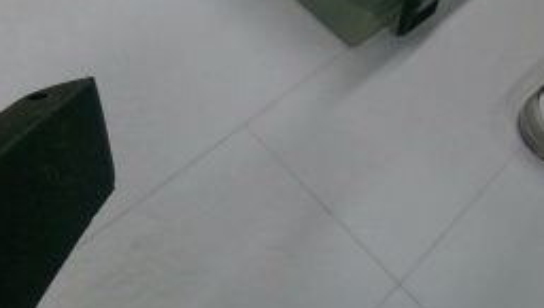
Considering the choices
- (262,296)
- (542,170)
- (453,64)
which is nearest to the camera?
(262,296)

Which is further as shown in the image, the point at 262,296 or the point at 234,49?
the point at 234,49

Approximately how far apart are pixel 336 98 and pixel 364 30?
0.035 meters

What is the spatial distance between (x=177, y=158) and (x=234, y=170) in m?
0.025

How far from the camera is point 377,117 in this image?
0.211 m

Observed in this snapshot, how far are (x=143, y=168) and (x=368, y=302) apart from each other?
0.104 meters

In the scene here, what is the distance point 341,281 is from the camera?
0.585 ft

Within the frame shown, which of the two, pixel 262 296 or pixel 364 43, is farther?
pixel 364 43

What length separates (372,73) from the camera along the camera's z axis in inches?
8.69

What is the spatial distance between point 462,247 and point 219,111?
119 millimetres

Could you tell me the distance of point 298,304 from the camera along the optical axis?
17.4 cm

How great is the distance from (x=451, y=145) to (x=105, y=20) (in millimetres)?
175

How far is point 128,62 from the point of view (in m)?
0.216

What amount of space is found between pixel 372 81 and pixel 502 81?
0.068 m

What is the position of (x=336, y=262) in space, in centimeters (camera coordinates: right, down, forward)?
(2.6, 4.2, 18.1)

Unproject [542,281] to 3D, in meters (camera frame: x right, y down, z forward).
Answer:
(0.111, 0.052, 0.182)

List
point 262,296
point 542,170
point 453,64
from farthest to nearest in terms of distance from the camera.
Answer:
point 453,64 > point 542,170 > point 262,296

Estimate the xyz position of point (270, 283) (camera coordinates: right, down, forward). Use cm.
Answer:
(0.0, 4.9, 17.7)

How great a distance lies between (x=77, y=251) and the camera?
0.586ft

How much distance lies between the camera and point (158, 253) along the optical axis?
18.0 centimetres

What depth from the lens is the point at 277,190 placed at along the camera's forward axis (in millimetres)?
193

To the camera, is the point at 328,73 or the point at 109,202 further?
the point at 328,73

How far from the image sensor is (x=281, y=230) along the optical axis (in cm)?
18.6
